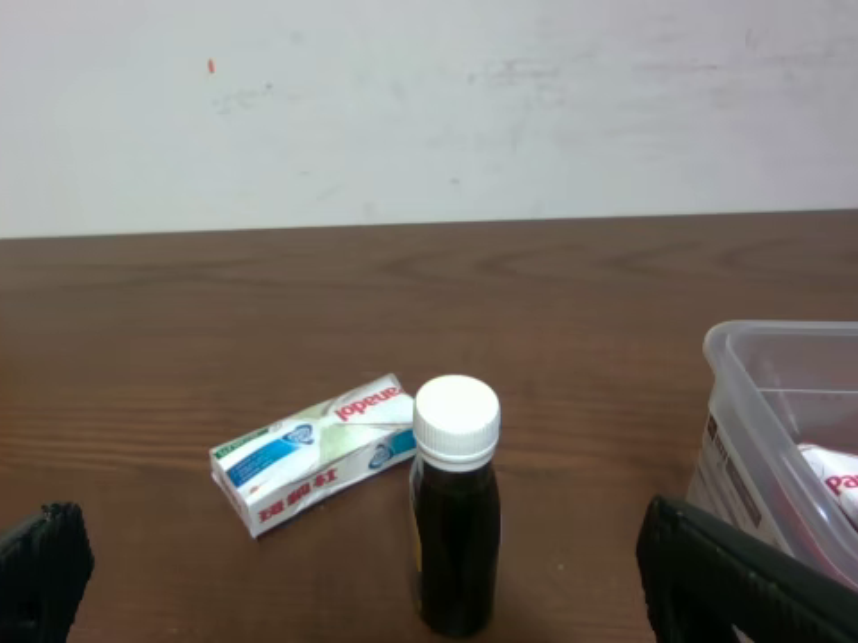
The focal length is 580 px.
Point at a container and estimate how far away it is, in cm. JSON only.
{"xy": [815, 377], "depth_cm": 24.9}
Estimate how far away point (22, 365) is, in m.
0.447
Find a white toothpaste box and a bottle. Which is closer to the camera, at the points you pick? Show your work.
White toothpaste box: pixel (295, 461), depth ~ 28.9 cm
Bottle: pixel (454, 497), depth ~ 20.0 cm
Depths: 20.0 < 28.9
Closer to the camera: bottle
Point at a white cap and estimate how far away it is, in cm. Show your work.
Position in the image: (458, 404)
Edge pixels: (456, 375), (456, 470)
Apparent size = 470 - 375 = 95 px
True size ~ 3.3 cm
Depth = focal length * true size / apparent size = 580 * 3.3 / 95 = 20.1 cm
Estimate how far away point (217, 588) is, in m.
0.270
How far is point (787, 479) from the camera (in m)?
0.177
